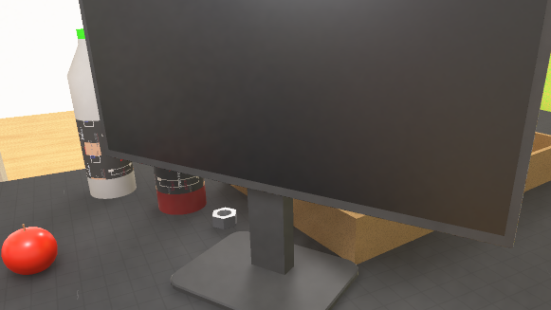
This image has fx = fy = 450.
The distance separating the spot at pixel (x=167, y=207) and the nut at (x=224, y=218) is roughly 12.6 cm.
The distance between the lens and the nut at (x=224, y=218) is 75.1 cm.
From the viewpoint of this photo, the spot at pixel (x=428, y=123) is 43.3 cm away.
